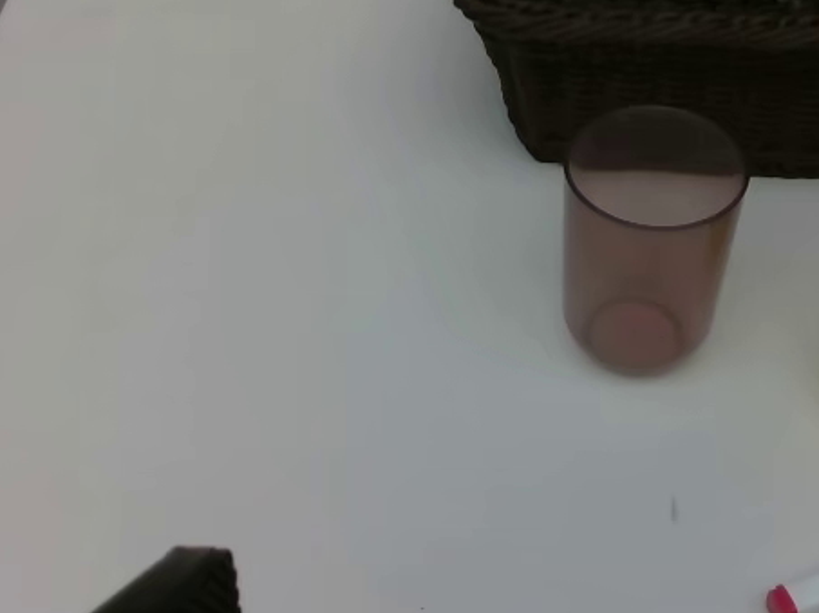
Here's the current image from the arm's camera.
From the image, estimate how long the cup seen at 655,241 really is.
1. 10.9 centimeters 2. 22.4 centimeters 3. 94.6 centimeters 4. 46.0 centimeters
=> 1. 10.9 centimeters
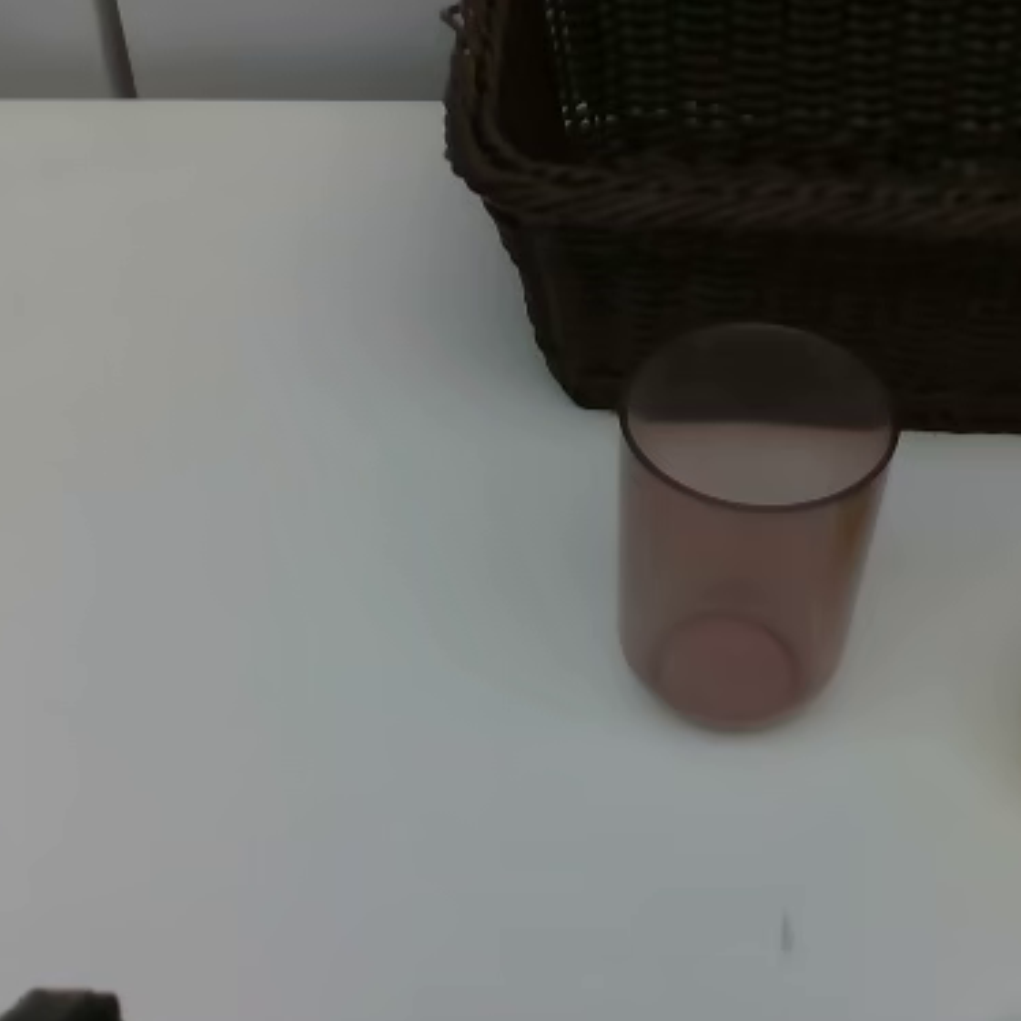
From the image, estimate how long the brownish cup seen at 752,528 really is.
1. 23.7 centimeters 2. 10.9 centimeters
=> 2. 10.9 centimeters
